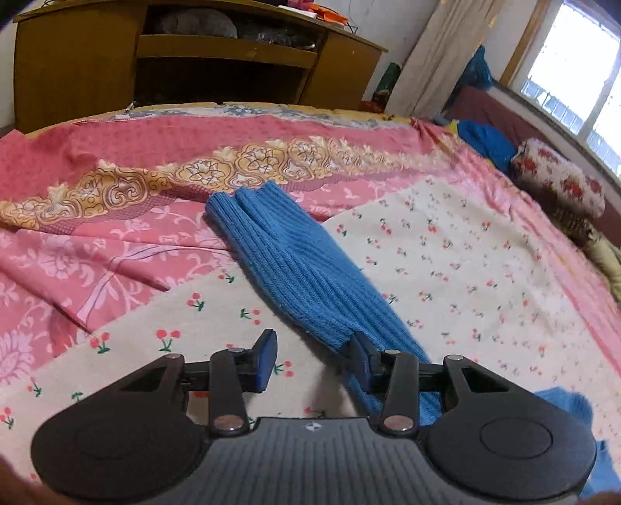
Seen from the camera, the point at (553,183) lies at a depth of 107.6 centimetres.
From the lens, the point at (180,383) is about 8.1 centimetres away.
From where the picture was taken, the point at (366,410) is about 15.9 centimetres away.
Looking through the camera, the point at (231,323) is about 17.5 centimetres away.
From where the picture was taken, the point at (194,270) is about 19.2 centimetres away.
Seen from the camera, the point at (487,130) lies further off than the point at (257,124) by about 104.4 centimetres.
